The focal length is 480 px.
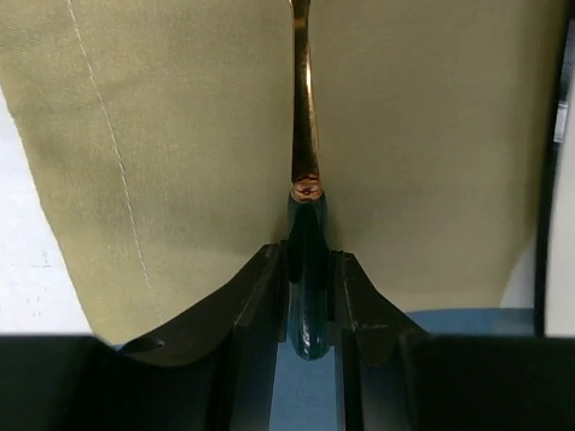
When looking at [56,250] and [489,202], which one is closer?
[489,202]

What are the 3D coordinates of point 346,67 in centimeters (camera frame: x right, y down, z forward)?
(1.4, -3.6, 11.4)

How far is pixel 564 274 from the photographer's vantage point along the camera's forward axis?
14.9 cm

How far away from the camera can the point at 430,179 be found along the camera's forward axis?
0.135m

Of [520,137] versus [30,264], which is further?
[30,264]

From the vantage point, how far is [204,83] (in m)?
0.119

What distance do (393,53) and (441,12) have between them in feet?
0.046

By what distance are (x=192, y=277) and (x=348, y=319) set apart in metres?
0.087

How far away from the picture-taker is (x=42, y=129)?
130 millimetres

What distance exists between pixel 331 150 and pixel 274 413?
13.8 cm

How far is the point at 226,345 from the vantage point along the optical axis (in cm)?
8.0

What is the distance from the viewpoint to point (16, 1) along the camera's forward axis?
108 millimetres

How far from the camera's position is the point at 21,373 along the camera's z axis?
0.035 metres

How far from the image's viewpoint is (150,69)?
4.59 inches

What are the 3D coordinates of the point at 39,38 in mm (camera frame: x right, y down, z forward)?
(-58, -41, 113)

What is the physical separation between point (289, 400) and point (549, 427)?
0.630ft

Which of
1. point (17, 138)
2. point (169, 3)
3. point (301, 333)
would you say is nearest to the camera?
point (169, 3)

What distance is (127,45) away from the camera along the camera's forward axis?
0.113 meters

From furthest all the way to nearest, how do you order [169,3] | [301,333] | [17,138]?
[301,333] → [17,138] → [169,3]

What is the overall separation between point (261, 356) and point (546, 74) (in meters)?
0.099

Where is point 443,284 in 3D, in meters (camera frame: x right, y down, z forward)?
(0.056, 0.024, 0.165)

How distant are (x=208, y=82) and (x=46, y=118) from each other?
45mm

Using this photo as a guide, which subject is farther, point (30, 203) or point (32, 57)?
point (30, 203)
